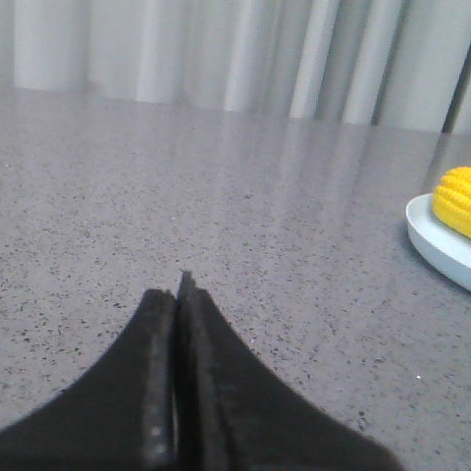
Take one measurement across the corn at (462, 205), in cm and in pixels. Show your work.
True size ~ 5.6 cm
Edge pixels: (462, 167), (462, 234)
Size in pixels = 234 - 167 = 67 px
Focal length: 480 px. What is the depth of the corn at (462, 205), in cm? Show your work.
Distance from the camera = focal length * true size / size in pixels = 480 * 5.6 / 67 = 40.1 cm
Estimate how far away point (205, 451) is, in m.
0.070
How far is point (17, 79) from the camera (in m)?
0.700
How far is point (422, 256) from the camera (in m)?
0.353
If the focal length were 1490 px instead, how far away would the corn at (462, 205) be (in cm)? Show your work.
Distance from the camera = focal length * true size / size in pixels = 1490 * 5.6 / 67 = 124.5 cm
